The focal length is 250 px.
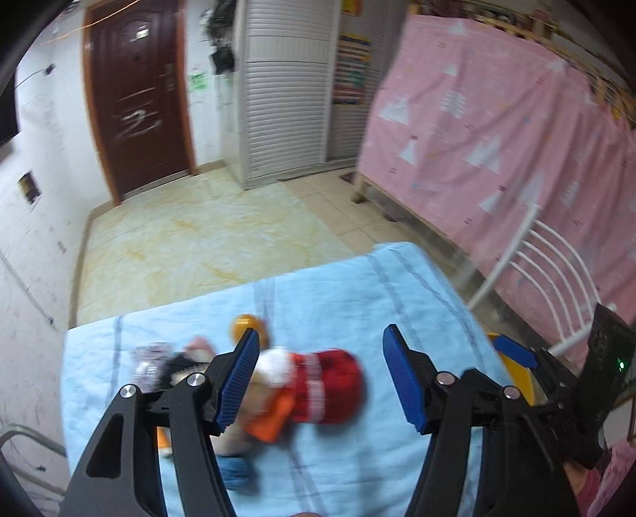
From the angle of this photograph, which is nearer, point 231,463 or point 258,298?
point 231,463

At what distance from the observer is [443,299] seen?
0.313 metres

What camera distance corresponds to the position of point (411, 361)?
0.087m

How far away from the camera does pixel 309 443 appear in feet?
0.616

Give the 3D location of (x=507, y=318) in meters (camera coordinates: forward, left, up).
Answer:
(1.157, -1.166, -0.296)

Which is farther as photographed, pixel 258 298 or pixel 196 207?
pixel 196 207

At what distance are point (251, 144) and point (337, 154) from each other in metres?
0.896

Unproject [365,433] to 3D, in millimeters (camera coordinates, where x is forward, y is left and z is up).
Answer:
(197, -45, -158)

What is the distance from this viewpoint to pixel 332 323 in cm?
27.9

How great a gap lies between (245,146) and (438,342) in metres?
1.786

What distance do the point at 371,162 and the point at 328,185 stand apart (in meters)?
0.543

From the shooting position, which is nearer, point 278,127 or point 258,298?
point 258,298

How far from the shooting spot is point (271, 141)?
5.452 ft

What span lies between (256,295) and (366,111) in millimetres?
2320

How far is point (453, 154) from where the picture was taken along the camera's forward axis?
3.522 ft

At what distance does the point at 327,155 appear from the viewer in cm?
209.4

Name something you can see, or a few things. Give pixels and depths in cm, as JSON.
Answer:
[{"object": "silvery crinkled wrapper", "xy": [149, 363], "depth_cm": 18.8}, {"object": "bright orange scrap", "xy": [269, 423], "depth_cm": 17.9}]

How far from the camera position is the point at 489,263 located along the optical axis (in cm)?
106.5
